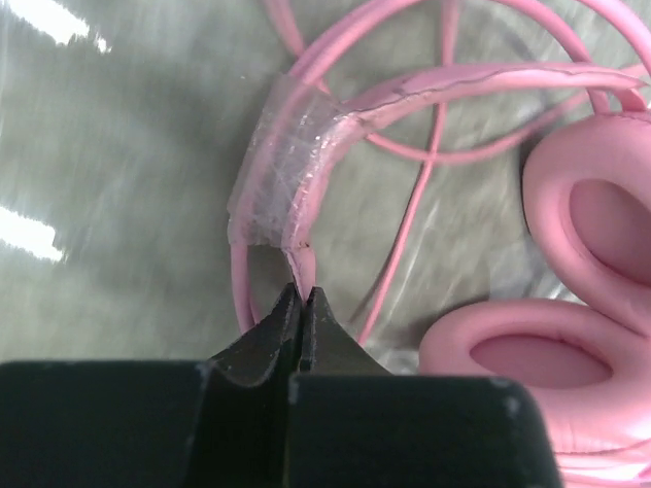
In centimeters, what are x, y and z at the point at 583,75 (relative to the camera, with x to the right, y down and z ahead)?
(9.7, -6.4, 15.1)

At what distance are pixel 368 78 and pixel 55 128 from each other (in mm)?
113

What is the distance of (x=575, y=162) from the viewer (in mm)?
179

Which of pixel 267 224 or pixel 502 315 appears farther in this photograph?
pixel 502 315

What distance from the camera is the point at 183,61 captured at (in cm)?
13.4

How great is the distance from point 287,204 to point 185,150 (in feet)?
0.151

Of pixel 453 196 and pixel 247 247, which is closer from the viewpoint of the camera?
pixel 247 247

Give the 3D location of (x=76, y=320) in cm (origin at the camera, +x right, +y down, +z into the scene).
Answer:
(-9.3, 2.9, 14.9)

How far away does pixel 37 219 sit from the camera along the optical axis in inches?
5.22

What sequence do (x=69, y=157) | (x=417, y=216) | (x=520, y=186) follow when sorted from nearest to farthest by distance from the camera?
(x=69, y=157) → (x=417, y=216) → (x=520, y=186)

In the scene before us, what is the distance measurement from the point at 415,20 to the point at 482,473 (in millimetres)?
172

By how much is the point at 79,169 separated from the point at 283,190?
69 mm

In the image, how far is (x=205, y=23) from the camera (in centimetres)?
13.2

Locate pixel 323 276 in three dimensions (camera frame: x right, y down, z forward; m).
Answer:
(-0.001, 0.015, 0.187)

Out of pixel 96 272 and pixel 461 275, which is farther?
pixel 461 275

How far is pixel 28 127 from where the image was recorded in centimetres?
12.3

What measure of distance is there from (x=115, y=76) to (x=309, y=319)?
0.324ft

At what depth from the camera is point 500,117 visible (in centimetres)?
19.6

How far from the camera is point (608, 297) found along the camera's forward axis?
19.3cm

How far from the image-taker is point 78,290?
0.478 feet

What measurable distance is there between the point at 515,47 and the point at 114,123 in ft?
0.570

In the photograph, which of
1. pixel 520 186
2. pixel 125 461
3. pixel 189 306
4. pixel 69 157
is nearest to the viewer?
pixel 125 461

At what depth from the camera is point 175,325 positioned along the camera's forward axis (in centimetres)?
16.6
